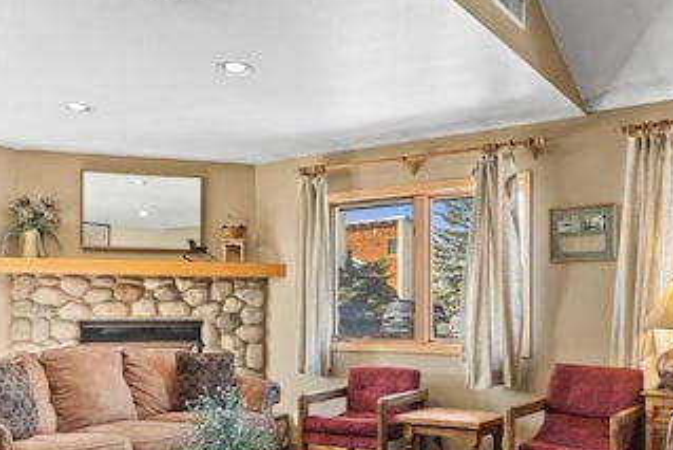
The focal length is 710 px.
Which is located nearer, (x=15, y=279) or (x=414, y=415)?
(x=414, y=415)

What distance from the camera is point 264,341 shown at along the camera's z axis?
6.20 metres

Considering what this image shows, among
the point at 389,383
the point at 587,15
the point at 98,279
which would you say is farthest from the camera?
the point at 98,279

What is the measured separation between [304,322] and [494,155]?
2.03 meters

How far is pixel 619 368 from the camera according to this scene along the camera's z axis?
4050mm

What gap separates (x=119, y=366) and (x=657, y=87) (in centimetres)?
385

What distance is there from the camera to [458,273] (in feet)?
17.1

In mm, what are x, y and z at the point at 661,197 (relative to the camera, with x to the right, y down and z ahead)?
(1949, -169, 4091)

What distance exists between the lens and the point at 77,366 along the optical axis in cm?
453

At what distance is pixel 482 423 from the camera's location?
4103 mm

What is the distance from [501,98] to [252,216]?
2.74 meters

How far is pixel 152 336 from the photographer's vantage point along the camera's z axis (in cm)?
599

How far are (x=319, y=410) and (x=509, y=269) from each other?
6.61 ft

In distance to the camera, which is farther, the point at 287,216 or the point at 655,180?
the point at 287,216

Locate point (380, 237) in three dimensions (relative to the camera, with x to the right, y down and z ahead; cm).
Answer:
(36, 11, 564)

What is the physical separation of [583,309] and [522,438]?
37.5 inches

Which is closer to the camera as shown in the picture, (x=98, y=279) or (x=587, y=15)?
(x=587, y=15)

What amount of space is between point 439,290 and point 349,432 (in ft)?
4.35

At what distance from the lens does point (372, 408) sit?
500 cm

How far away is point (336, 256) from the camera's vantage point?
5804mm

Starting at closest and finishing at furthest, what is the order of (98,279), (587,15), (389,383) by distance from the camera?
(587,15) < (389,383) < (98,279)

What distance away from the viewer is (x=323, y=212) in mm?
5708

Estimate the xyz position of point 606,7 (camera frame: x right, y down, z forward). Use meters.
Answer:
(1.48, -1.18, 3.86)
